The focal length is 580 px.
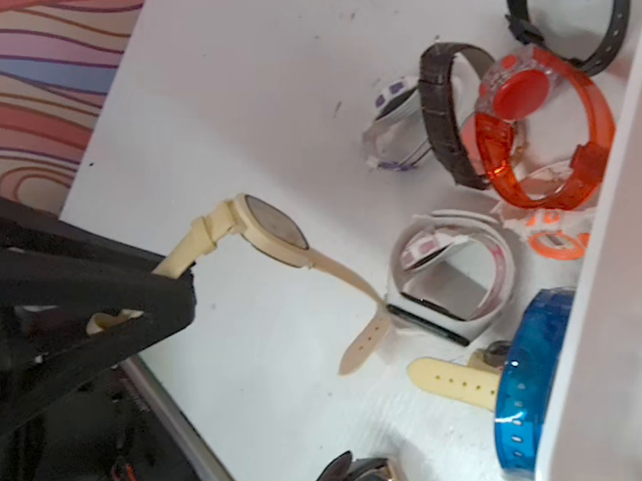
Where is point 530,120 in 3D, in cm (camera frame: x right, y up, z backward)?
(11.2, 6.1, -29.4)

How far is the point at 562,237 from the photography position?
0.253 meters

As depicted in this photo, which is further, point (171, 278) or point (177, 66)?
point (177, 66)

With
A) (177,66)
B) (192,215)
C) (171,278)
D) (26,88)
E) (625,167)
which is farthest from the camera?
(26,88)

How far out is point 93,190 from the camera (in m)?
0.637

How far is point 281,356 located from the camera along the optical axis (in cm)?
39.8

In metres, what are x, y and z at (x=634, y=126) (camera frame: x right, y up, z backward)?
(0.115, 0.040, -0.193)

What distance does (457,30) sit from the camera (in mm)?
345

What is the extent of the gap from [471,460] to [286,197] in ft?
0.716

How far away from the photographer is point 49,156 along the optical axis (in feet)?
2.348

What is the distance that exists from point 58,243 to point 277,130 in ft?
0.769

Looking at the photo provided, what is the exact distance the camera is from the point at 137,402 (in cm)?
49.3

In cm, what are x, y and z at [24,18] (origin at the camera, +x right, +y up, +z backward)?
(-27.1, 20.0, -65.7)

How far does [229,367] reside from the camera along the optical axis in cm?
43.4

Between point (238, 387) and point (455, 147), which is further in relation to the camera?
point (238, 387)

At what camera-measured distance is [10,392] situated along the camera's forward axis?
23.0 centimetres

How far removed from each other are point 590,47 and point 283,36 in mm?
257

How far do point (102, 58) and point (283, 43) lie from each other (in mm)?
307

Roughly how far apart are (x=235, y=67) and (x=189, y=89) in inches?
2.30

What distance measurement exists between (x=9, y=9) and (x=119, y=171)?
0.602ft

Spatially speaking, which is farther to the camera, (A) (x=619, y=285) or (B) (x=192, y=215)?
(B) (x=192, y=215)

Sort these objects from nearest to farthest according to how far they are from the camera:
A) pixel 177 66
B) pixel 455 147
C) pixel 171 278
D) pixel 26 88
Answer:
1. pixel 171 278
2. pixel 455 147
3. pixel 177 66
4. pixel 26 88

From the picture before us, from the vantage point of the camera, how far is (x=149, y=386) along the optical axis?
49.6 cm
